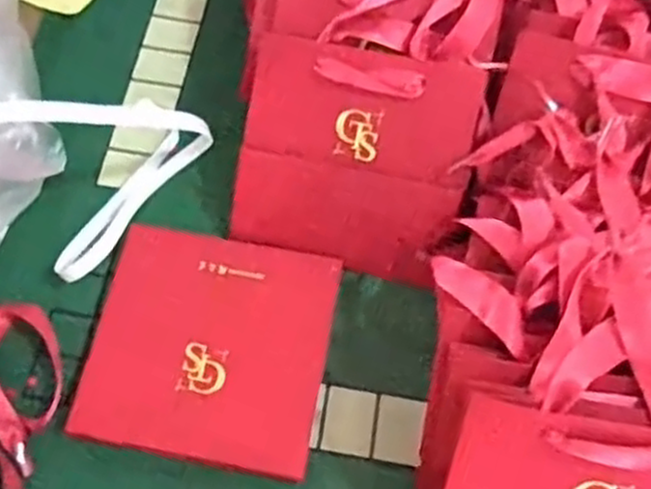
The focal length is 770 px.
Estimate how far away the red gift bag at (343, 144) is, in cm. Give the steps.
Endpoints: (243, 137), (469, 178)
Real size: about 14.4 cm
Apparent size = sqrt((469 - 243)^2 + (178 - 137)^2) = 230 px
Distance = focal length * real size / apparent size = 770 * 14.4 / 230 = 48.2 cm
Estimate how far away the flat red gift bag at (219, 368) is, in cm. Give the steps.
Endpoints: (97, 327), (324, 372)
Real size: about 14.3 cm
Apparent size = sqrt((324 - 97)^2 + (372 - 327)^2) = 231 px
Distance = focal length * real size / apparent size = 770 * 14.3 / 231 = 47.7 cm
